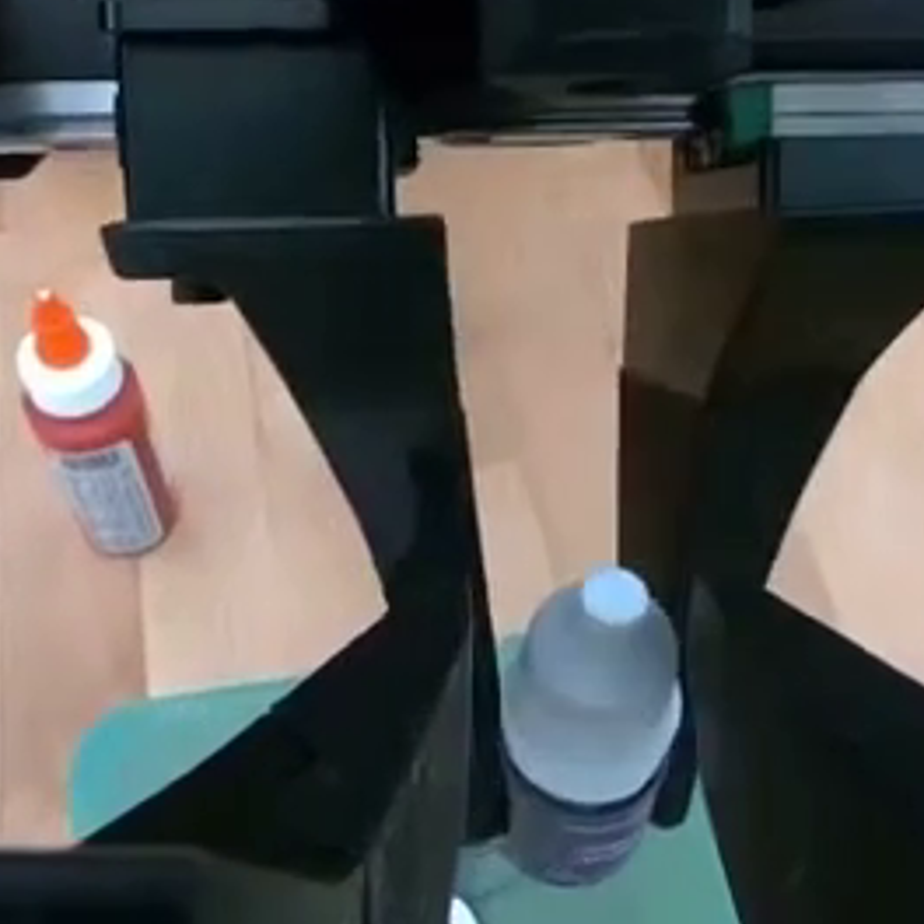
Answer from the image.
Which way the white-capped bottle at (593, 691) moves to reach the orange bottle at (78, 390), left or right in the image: left.
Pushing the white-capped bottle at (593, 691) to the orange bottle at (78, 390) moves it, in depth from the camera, farther
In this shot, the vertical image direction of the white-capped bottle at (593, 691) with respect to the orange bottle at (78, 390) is down.
